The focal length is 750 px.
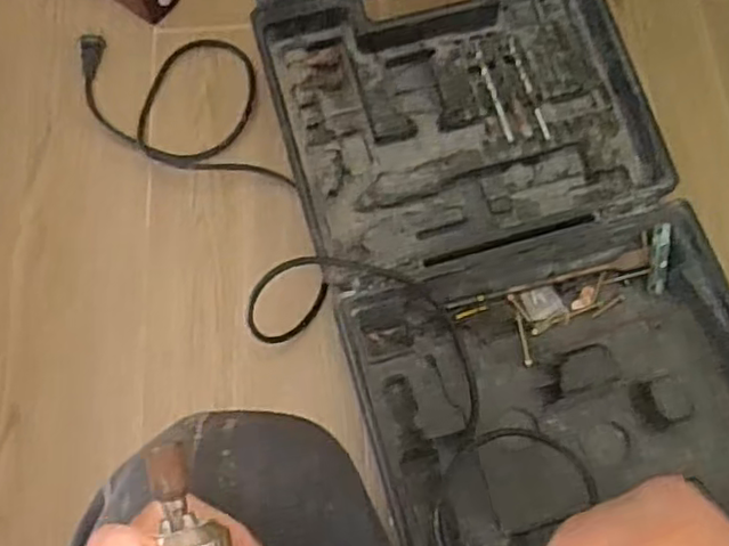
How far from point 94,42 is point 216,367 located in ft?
1.303

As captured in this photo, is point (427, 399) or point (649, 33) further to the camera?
point (649, 33)

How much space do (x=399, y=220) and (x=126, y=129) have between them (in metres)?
0.308

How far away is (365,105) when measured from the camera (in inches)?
29.92

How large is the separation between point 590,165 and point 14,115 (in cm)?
60.2

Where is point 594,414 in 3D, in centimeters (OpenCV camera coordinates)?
(20.5, 12.6, 66.5)

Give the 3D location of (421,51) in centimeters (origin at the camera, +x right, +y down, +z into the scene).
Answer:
(5.8, -22.5, 76.2)

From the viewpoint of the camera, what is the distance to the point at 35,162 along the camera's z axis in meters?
0.791

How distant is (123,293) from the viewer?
74.0 cm

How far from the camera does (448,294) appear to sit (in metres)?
0.683

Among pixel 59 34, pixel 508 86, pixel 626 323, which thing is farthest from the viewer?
pixel 59 34

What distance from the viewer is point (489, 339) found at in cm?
68.7

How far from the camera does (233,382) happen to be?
27.58 inches

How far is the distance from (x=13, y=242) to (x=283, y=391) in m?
0.317

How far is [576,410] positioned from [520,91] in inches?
12.66

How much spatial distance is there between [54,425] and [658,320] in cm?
56.1

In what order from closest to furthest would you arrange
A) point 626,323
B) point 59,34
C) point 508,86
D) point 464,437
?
point 464,437 → point 626,323 → point 508,86 → point 59,34

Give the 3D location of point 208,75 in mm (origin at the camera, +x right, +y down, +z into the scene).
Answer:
(-169, -213, 817)

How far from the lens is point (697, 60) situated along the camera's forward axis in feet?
2.592

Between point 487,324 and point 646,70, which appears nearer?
point 487,324

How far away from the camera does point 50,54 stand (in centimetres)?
83.6

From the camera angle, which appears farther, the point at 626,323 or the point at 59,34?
the point at 59,34

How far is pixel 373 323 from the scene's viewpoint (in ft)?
2.290
